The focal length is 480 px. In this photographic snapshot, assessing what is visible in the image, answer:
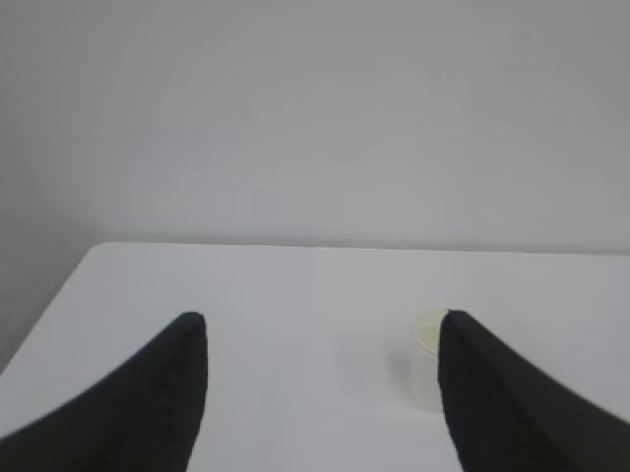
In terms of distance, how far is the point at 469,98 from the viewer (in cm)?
62.5

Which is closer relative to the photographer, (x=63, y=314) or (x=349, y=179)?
(x=63, y=314)

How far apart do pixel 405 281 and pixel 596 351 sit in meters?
0.234

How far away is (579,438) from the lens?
6.9 cm

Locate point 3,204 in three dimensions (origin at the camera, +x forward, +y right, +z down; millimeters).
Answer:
(737, -470, -24)

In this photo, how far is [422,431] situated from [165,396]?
0.422m

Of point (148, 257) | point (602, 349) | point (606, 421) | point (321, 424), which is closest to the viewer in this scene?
point (606, 421)

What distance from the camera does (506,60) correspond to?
59.4cm

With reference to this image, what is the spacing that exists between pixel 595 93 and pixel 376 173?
291mm

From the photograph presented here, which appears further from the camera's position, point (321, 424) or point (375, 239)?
point (375, 239)

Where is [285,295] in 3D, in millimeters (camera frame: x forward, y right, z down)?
(625, -38, 98)

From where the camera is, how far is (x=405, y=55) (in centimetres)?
59.5

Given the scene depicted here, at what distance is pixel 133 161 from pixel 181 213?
10.4 cm

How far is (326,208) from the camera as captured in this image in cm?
73.2

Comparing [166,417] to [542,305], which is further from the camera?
[542,305]

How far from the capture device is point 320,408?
18.66 inches

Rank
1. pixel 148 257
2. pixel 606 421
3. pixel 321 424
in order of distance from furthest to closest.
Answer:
1. pixel 148 257
2. pixel 321 424
3. pixel 606 421

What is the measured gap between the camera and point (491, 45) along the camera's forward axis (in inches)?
23.01

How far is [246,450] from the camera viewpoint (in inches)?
16.93

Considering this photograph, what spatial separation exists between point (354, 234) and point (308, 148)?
16.4 cm

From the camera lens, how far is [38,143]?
0.678 metres

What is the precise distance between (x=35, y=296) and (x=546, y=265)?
83.3 centimetres

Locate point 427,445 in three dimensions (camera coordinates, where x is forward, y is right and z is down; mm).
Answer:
(442, 102, 205)
